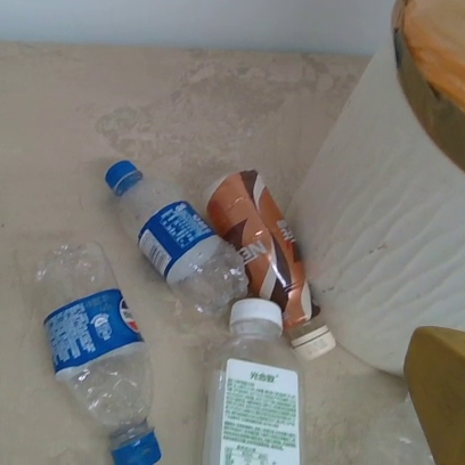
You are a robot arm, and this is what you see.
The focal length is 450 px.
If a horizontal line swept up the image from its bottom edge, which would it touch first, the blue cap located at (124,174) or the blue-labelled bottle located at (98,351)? the blue-labelled bottle
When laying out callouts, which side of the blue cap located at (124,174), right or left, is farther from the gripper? left
